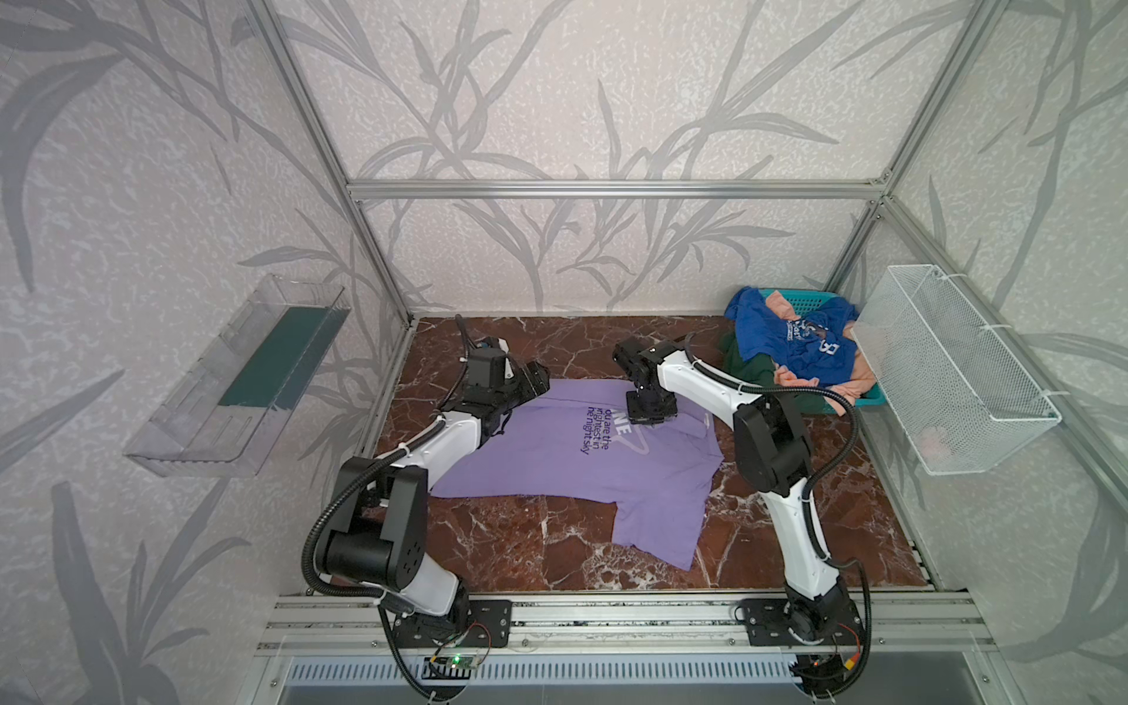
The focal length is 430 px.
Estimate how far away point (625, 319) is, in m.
1.24
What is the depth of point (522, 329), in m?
1.21
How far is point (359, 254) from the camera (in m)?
1.06
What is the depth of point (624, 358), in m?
0.85
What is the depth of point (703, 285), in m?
1.22
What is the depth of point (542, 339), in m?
1.19
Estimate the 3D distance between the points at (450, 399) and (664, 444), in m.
0.49
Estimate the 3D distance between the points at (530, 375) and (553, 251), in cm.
41.8
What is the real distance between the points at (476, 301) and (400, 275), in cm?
20.8
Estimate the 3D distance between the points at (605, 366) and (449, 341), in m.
0.43
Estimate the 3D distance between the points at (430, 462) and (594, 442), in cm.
50.9
